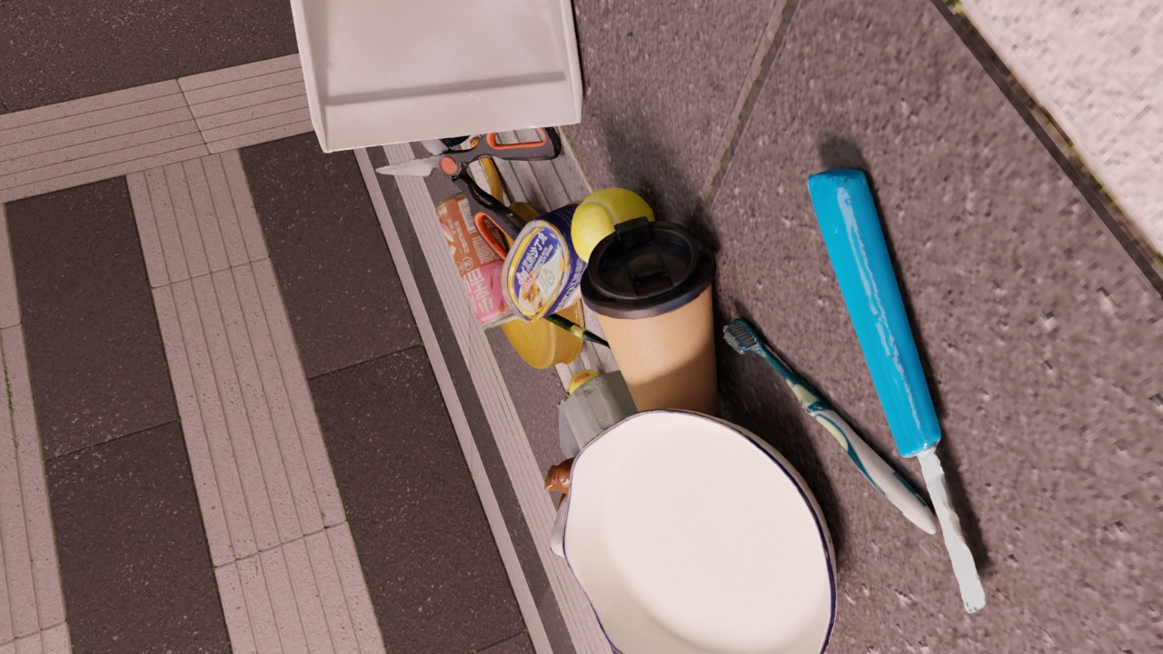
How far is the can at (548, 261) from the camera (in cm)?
80.0
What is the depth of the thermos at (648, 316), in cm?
58.6
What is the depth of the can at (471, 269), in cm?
92.0
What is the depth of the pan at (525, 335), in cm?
101.4
